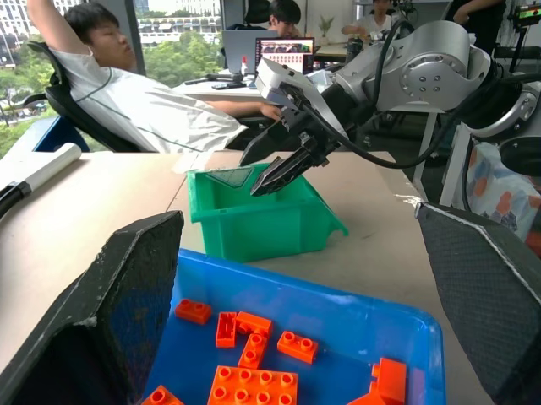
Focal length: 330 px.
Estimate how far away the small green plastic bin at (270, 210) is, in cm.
31.3
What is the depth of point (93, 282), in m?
0.061
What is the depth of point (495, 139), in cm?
30.8
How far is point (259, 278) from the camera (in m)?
0.254
